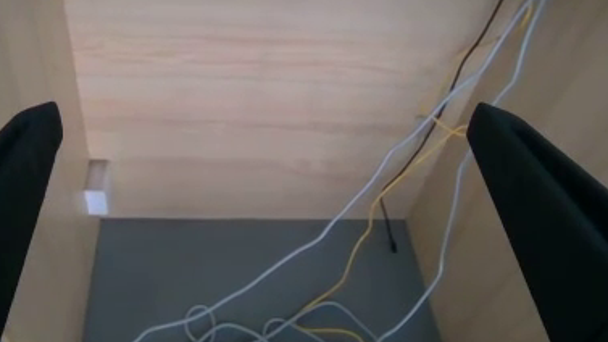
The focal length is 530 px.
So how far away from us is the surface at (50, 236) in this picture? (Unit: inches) About 29.0 in.
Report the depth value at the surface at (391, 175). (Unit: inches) About 46.2 in.
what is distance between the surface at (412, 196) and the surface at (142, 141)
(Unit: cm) About 59.6 cm.
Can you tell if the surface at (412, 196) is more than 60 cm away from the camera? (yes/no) yes
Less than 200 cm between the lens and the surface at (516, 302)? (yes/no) yes
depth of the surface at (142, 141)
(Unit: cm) 100.1 cm or so.
